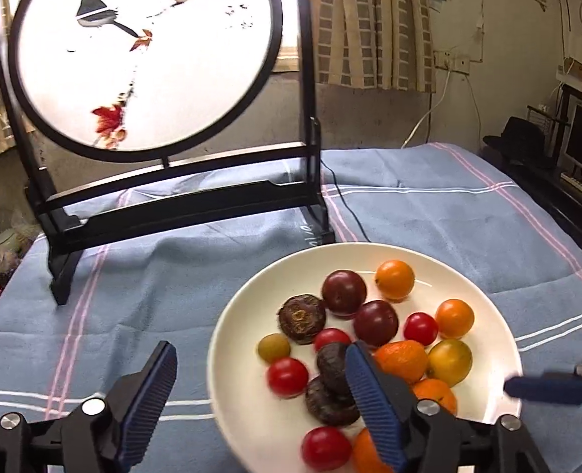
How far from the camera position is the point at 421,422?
0.219ft

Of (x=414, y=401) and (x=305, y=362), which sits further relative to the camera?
(x=305, y=362)

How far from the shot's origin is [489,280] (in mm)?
310

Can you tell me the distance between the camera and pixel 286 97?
96.6 cm

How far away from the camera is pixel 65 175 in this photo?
0.92 metres

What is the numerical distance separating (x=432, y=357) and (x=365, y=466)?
0.10 m

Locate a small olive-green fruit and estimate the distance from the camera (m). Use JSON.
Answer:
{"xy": [273, 347], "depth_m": 0.219}

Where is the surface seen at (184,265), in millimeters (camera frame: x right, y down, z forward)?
(-123, 32, 338)

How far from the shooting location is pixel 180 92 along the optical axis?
0.935 ft

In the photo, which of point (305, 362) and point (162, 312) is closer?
point (305, 362)

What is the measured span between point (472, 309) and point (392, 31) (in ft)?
2.83

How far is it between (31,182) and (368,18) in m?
0.88

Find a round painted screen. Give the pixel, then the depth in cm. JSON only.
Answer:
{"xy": [146, 42], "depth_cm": 24.1}

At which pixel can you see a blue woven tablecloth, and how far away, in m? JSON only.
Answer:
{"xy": [175, 285], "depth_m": 0.312}

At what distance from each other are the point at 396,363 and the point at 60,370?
0.30m

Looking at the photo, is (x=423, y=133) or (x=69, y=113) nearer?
(x=69, y=113)

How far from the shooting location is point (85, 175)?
0.94 meters

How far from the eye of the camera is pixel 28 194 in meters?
0.26

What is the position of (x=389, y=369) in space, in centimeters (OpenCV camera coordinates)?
(7.0, 9.0, 19.0)

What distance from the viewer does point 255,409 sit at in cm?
19.2
